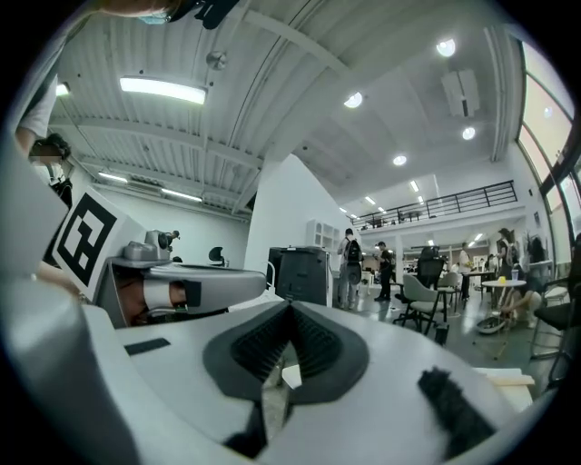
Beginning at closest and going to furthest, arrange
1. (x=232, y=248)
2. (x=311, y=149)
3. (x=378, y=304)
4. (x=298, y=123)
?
(x=298, y=123), (x=378, y=304), (x=232, y=248), (x=311, y=149)

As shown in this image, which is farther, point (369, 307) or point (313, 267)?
point (369, 307)

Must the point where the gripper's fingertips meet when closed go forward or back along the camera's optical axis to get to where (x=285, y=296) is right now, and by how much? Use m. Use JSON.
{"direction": "forward", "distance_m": 1.431}

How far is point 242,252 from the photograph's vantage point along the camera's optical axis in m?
4.530

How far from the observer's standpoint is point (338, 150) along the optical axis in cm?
538.4

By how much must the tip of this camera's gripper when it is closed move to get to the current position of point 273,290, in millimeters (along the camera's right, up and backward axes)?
(-164, -445, -1054)

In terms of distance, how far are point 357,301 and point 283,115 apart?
12.640ft

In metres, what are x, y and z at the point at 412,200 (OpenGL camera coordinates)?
(5.772, 1.647, -5.243)

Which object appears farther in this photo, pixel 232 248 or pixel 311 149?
pixel 311 149

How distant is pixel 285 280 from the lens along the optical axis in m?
1.610

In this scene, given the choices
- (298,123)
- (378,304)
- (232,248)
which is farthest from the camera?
(232,248)

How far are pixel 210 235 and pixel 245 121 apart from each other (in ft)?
11.971

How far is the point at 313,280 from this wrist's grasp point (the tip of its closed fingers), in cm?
144.8

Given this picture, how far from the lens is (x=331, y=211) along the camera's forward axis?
3.854m

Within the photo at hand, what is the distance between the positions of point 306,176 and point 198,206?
138.38 inches

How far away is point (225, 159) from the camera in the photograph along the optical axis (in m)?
2.247

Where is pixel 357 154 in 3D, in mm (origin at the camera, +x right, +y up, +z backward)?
(2936, 3634, -5387)

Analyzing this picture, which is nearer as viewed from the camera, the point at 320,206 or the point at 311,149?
the point at 320,206

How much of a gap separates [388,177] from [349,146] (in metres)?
2.276

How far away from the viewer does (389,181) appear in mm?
5228

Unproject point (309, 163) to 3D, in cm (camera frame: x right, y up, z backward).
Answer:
(82.1, 357.0, -644.0)

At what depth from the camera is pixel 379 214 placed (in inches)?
244.15

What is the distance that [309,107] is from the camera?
1.127 metres

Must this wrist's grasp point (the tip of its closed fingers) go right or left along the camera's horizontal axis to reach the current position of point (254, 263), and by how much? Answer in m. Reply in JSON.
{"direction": "left", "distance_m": 0.456}

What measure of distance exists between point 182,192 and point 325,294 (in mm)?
4027

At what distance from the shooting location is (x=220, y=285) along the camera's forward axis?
0.332 ft

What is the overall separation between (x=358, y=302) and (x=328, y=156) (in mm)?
6096
